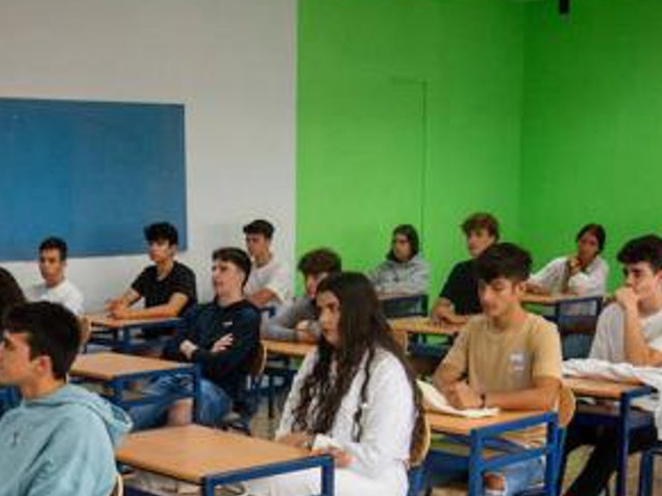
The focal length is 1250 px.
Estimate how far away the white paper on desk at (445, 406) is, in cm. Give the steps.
Endpoints: (417, 385), (496, 415)
Physical size ≈ 26.5 cm
Size in the image = √((496 − 417)² + (415 − 385)²) = 85 px
Distance from the camera = focal length × physical size / size in the image = 1250 × 26.5 / 85 = 389.7 cm
